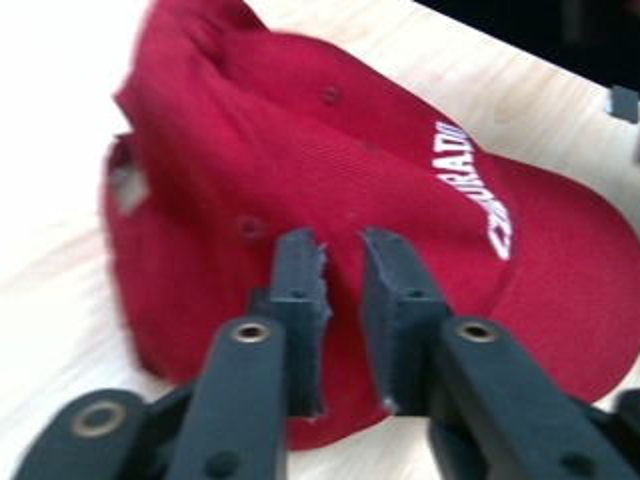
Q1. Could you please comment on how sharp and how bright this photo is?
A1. Slightly blurry, and overexposed on the left.

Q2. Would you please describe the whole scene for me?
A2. A red baseball cap with white lettering lies on a pale surface with a wood-grain pattern. The two dark jaws of a gripper reach in from the bottom of the view, in front of the cap. A dark area fills the upper right corner.

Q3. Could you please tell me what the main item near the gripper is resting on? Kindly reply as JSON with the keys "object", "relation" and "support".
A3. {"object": "red cap", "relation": "on", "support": "light wood-grain surface"}

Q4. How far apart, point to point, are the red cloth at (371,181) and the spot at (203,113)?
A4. approx. 2.2 inches

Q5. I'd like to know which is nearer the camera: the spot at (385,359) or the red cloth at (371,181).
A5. the spot at (385,359)

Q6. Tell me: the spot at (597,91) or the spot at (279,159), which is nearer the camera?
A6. the spot at (279,159)

